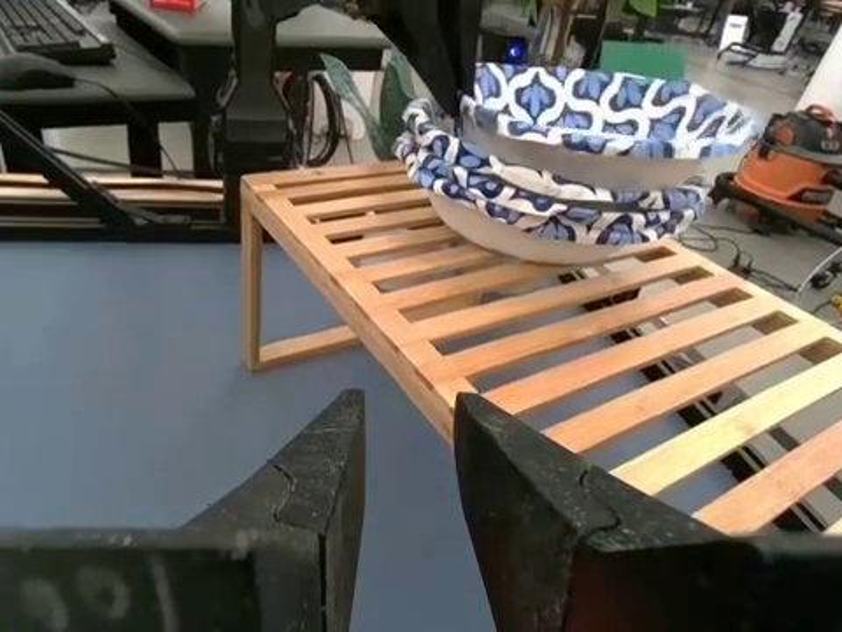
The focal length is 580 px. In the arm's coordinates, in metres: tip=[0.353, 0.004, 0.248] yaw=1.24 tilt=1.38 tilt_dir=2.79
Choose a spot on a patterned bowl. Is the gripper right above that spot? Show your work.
Patterned bowl: at (570, 236)
Spot straight below the gripper: below the image
Gap right in the image ~ 0.103 m
Gap up in the image ~ 0.184 m
Image right, in the arm's axes = (cos(yaw), sin(yaw)) = (cos(1.24), sin(1.24)) = (0.325, 0.946)
Image up, in the arm's axes = (-sin(yaw), cos(yaw)) = (-0.946, 0.325)
Move = gap right * image right + gap up * image up = 0.103 * (0.325, 0.946) + 0.184 * (-0.946, 0.325) = (-0.141, 0.157) m
New position = tip + move = (0.353, 0.004) + (-0.141, 0.157) = (0.212, 0.161) m
Length of the move = sqrt((-0.141)**2 + 0.157**2) = 0.211 m
Lined up (within 0.02 m)? 0.211 >= 0.02, so no
